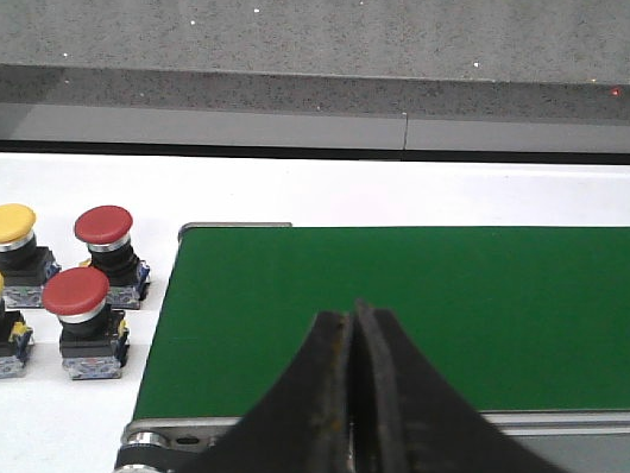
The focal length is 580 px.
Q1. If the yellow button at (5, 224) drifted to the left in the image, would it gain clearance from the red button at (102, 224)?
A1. yes

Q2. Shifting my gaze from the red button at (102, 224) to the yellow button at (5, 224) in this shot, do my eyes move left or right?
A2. left

